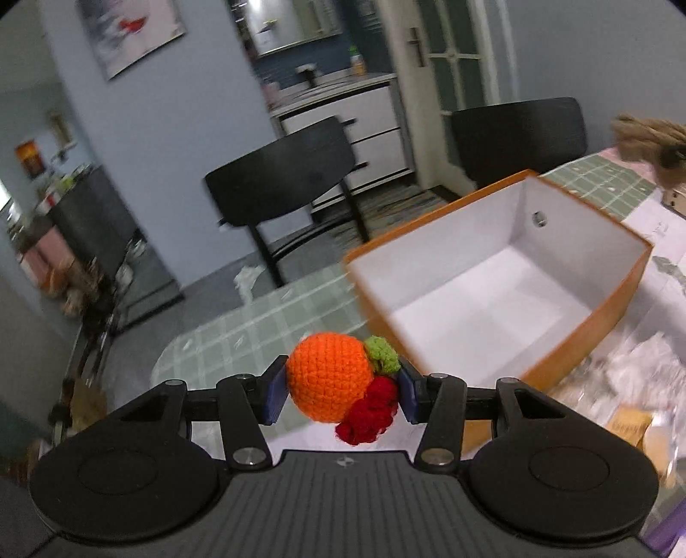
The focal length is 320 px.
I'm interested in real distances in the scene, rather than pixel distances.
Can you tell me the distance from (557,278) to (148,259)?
3.02 meters

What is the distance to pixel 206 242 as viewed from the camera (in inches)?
69.83

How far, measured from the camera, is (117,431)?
0.06 metres

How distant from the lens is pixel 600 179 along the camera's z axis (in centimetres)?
50.1

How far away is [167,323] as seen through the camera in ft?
5.87

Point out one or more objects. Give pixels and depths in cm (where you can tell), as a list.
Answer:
- green checked tablecloth (266,322): 46.8 cm
- open orange box (618,296): 21.9 cm
- plush (648,144)
- crocheted orange ball (328,376): 12.3 cm

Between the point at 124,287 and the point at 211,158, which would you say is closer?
the point at 211,158

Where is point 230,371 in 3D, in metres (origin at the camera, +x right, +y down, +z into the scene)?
(-0.161, 0.118, 0.417)

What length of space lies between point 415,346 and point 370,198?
1.91 m

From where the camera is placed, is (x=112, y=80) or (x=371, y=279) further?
(x=112, y=80)

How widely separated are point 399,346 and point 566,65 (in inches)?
41.77

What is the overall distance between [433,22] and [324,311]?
1630 millimetres

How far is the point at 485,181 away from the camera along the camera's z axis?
64.8 centimetres

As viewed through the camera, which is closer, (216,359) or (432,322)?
(432,322)

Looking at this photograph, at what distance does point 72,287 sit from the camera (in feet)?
6.03

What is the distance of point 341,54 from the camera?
180.4 centimetres

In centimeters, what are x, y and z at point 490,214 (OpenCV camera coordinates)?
(19.7, -9.7, 39.4)

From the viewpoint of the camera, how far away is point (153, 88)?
1147 millimetres
